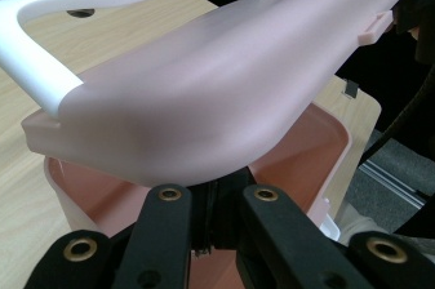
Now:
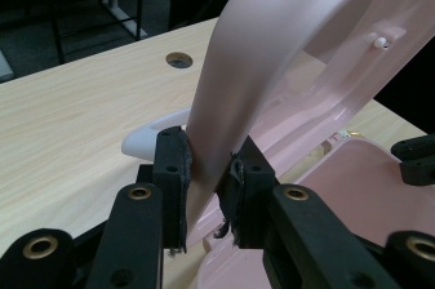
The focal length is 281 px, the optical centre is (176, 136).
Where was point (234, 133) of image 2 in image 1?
moved
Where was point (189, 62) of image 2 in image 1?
[91, 12]
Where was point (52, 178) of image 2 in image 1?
out of view
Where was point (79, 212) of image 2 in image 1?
out of view
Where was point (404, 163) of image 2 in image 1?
moved
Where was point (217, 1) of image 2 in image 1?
out of view
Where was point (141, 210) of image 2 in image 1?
on the gripper
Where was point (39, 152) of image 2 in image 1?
out of view
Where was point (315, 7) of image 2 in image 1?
out of view
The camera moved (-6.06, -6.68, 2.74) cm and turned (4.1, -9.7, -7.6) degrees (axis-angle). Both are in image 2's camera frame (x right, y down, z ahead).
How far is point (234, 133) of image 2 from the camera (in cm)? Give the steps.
In image 1: it moved, so can't triangulate
Estimated depth ≈ 8.3 cm
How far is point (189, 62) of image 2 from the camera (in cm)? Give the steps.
In image 1: (91, 12)
Lens distortion: small
With the camera's turn undone = (91, 12) rotated by (-4.1, 9.7, 7.6) degrees = (157, 32)
Parallax in x = 157 - 189 = -32 px
Pixels from centre = 157 - 176 = -19 px
Depth = (focal length × move right - pixels from centre × move ahead) / parallax = (281 × (-6.06) - (-19) × 2.74) / (-32) = (-1702.86 - (-52.06)) / (-32) = -1650.8 / (-32) = 51.6 cm
